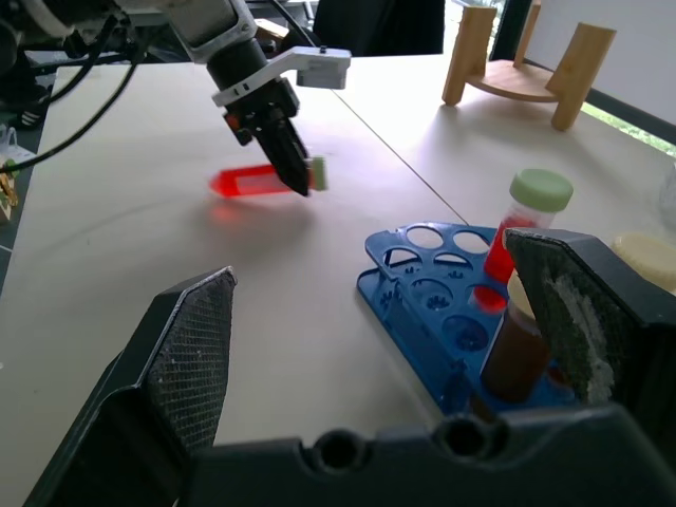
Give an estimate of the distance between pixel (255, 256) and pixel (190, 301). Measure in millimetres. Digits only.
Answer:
262
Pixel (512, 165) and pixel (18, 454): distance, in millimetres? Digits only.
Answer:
543
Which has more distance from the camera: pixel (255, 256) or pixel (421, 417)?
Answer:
pixel (255, 256)
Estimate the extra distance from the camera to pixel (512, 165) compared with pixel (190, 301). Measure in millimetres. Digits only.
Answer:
448
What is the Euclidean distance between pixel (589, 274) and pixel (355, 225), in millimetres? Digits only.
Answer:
321
